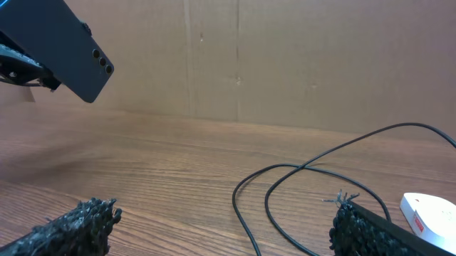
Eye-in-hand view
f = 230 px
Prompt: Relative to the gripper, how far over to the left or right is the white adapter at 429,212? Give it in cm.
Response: right: 26.7 cm

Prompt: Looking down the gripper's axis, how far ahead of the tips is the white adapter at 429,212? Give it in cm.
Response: 15.8 cm

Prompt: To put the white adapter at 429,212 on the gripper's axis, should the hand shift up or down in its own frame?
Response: down

